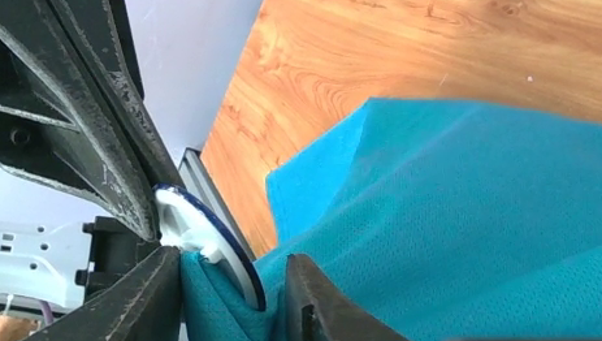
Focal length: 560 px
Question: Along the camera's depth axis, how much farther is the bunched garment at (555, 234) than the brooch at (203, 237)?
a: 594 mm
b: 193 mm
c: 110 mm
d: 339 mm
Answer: c

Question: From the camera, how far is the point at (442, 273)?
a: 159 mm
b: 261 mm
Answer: b

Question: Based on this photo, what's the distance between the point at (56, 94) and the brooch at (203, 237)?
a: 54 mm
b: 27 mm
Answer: a

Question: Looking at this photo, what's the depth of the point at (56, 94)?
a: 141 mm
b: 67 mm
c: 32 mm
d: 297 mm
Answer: a

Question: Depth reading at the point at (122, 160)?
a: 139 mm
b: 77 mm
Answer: a

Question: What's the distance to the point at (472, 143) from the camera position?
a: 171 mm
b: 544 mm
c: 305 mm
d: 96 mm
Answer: c

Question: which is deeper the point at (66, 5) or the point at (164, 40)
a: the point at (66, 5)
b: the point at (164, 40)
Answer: b

